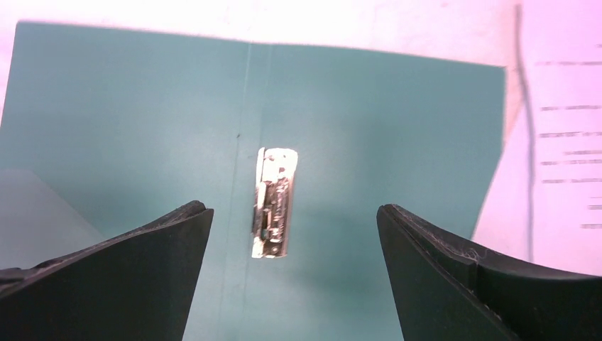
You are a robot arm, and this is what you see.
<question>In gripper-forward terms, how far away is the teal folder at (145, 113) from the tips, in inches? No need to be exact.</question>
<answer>6 inches</answer>
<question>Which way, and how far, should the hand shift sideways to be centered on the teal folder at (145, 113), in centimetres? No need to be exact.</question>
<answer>Left by 15 centimetres</answer>
